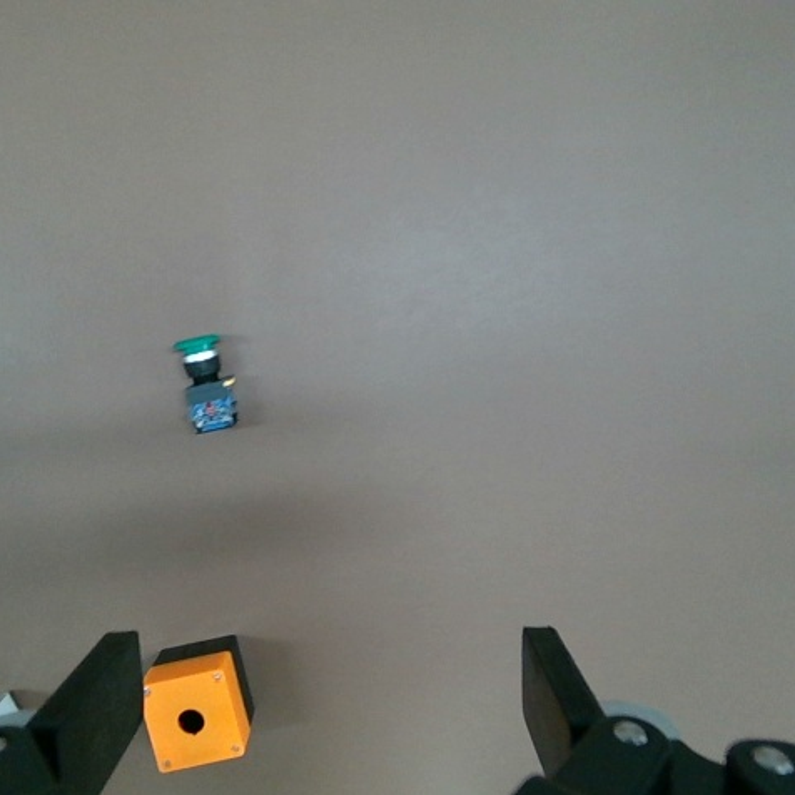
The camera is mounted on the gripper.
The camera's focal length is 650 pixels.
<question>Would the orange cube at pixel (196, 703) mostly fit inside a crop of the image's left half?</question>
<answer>Yes.</answer>
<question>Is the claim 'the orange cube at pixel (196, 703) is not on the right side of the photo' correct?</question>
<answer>Yes.</answer>
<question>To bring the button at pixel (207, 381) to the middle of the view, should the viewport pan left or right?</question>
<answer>Left.</answer>
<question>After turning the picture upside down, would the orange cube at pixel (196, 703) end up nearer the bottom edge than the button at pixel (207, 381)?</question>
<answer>No.</answer>
